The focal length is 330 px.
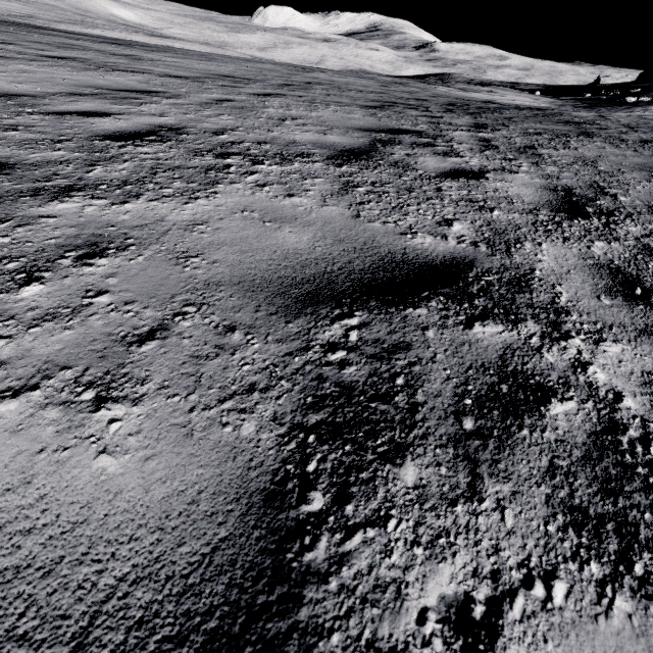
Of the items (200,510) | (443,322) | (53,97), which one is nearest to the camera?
(200,510)

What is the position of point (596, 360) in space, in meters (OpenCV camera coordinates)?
(1.13, 0.14, 1.37)

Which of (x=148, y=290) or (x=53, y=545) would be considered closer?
(x=53, y=545)

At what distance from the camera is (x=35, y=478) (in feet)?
2.62

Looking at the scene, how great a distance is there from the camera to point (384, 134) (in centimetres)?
451

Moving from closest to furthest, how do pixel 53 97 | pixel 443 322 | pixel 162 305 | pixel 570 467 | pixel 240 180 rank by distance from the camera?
pixel 570 467 < pixel 162 305 < pixel 443 322 < pixel 240 180 < pixel 53 97

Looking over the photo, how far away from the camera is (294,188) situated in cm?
252

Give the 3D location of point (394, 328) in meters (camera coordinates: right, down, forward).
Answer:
(0.29, 0.01, 1.38)

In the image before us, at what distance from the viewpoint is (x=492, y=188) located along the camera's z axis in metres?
3.11

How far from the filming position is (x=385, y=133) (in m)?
4.57

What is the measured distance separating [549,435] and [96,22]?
89799mm

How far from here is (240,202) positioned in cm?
220

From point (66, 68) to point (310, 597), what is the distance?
8294 mm

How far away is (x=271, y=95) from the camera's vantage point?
632 centimetres

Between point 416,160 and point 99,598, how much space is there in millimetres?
4042

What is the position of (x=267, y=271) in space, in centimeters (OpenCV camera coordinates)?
(-29, -27, 160)

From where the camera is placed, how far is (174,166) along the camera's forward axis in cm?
260

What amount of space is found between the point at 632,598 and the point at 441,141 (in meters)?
5.08

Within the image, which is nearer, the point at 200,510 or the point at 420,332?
the point at 200,510

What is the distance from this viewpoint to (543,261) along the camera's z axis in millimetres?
2023

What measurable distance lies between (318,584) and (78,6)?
12647 cm

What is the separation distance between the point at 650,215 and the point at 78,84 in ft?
23.9

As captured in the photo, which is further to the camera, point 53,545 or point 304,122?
point 304,122
